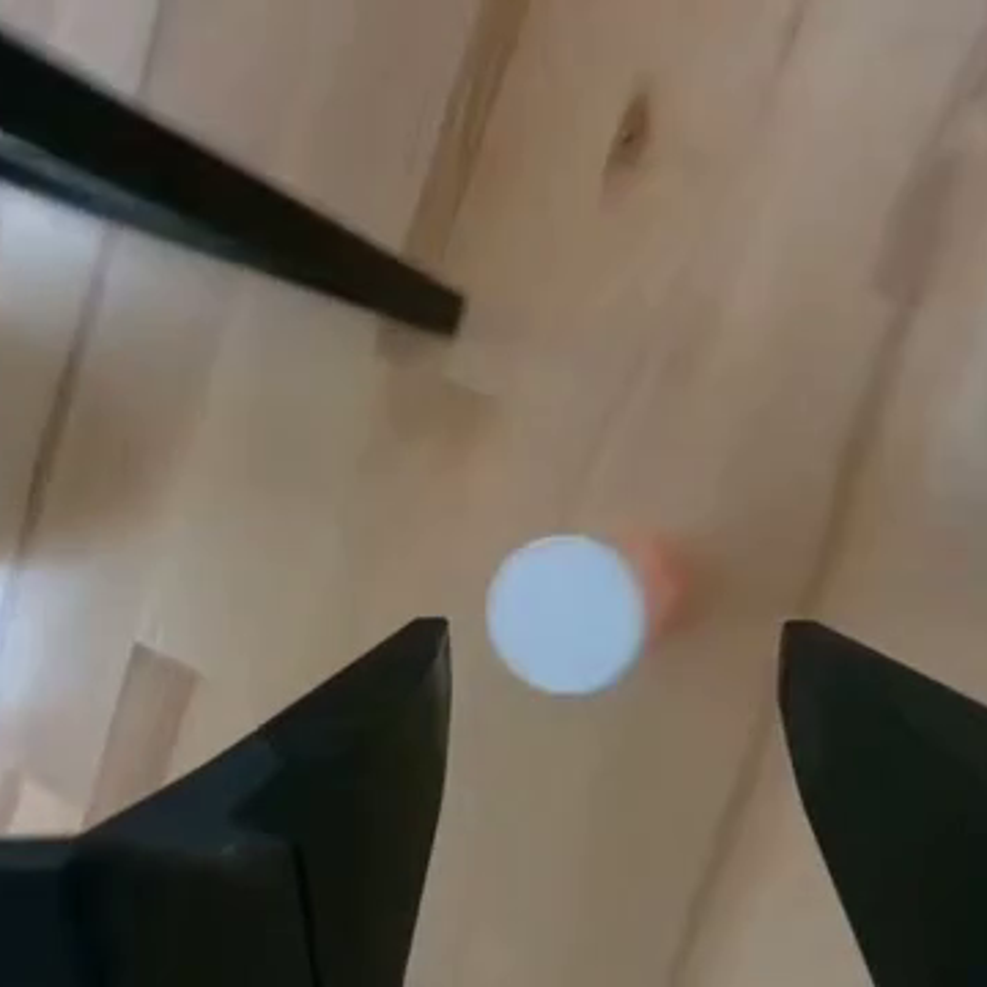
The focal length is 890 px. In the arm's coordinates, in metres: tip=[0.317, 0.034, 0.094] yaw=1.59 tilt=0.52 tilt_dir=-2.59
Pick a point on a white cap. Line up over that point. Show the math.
White cap: pixel (568, 593)
Where the gripper would land: (700, 623)
Error right in the image ≈ -0.015 m
Error up in the image ≈ 0.007 m
Image right, in the arm's axes = (cos(yaw), sin(yaw)) = (cos(1.59), sin(1.59)) = (-0.019, 1.000)
Image up, in the arm's axes = (-sin(yaw), cos(yaw)) = (-1.000, -0.019)
Move = error right · image right + error up · image up = -0.015 · (-0.019, 1.000) + 0.007 · (-1.000, -0.019) = (-0.007, -0.015) m
New position = tip + move = (0.317, 0.034) + (-0.007, -0.015) = (0.310, 0.019) m
Distance to move = √((-0.007)² + (-0.015)²) = 0.017 m
Lined up before moving (within 0.02 m)? 0.017 < 0.02, so yes
